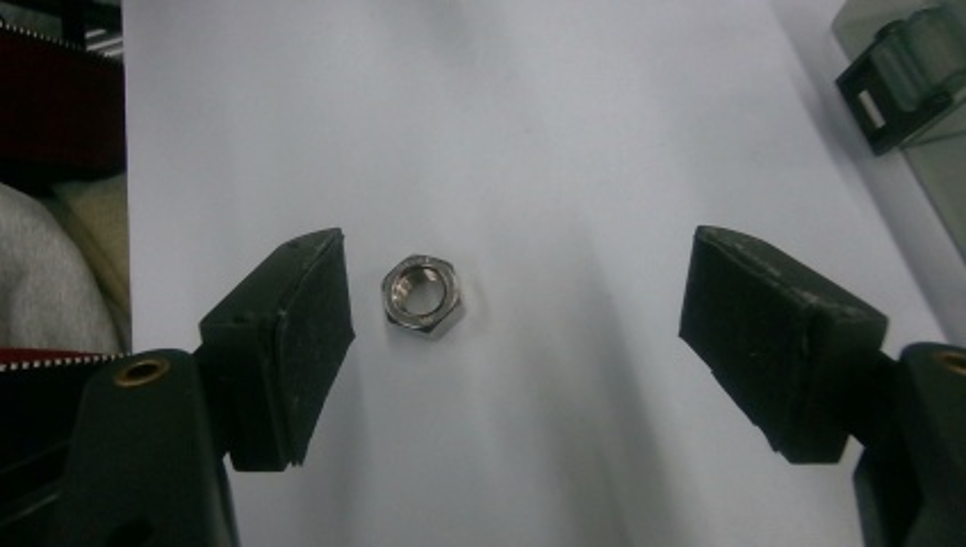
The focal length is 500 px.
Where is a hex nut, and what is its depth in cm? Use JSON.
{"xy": [420, 270], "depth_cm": 13.7}
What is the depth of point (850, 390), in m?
0.070
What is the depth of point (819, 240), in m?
0.141
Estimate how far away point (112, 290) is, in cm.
21.3
